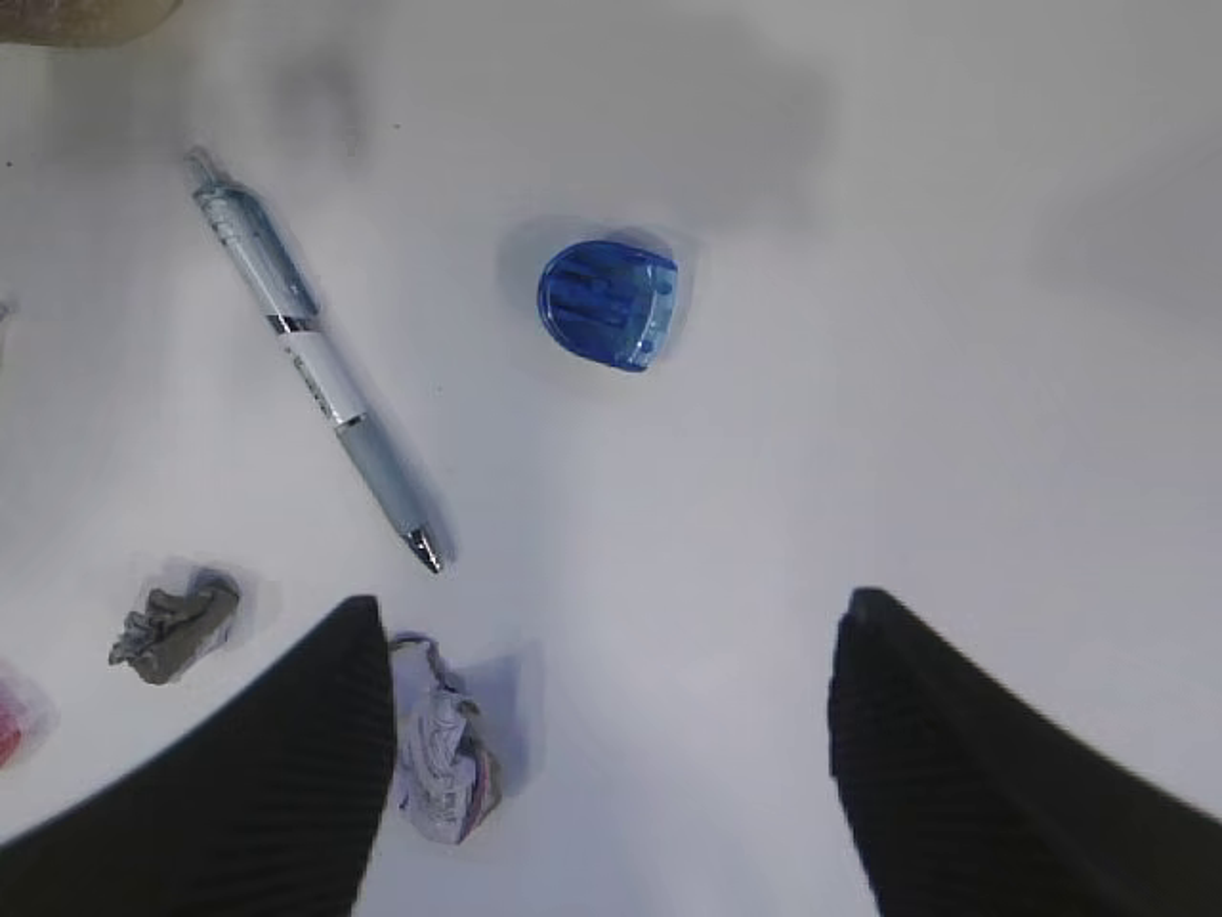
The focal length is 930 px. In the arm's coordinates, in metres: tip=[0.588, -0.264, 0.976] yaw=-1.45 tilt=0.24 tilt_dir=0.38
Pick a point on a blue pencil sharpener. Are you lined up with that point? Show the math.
Blue pencil sharpener: at (604, 291)
Going straight down, the gripper lands at: (630, 390)
Error right in the image ≈ -0.007 m
Error up in the image ≈ 0.031 m
Image right, in the arm's axes = (cos(yaw), sin(yaw)) = (cos(-1.45), sin(-1.45)) = (0.121, -0.993)
Image up, in the arm's axes = (-sin(yaw), cos(yaw)) = (0.993, 0.121)
Move = error right × image right + error up × image up = -0.007 × (0.121, -0.993) + 0.031 × (0.993, 0.121) = (0.030, 0.011) m
New position = tip + move = (0.588, -0.264) + (0.030, 0.011) = (0.618, -0.253) m
Distance to move = √(0.030² + 0.011²) = 0.032 m
Lined up (within 0.02 m)? 0.032 ≥ 0.02, so no
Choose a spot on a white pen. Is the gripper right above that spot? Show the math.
White pen: at (235, 214)
Going straight down, the gripper lands at: (630, 390)
Error right in the image ≈ -0.120 m
Error up in the image ≈ 0.054 m
Image right, in the arm's axes = (cos(yaw), sin(yaw)) = (cos(-1.45), sin(-1.45)) = (0.121, -0.993)
Image up, in the arm's axes = (-sin(yaw), cos(yaw)) = (0.993, 0.121)
Move = error right × image right + error up × image up = -0.120 × (0.121, -0.993) + 0.054 × (0.993, 0.121) = (0.039, 0.126) m
New position = tip + move = (0.588, -0.264) + (0.039, 0.126) = (0.627, -0.138) m
Distance to move = √(0.039² + 0.126²) = 0.132 m
Lined up (within 0.02 m)? 0.132 ≥ 0.02, so no
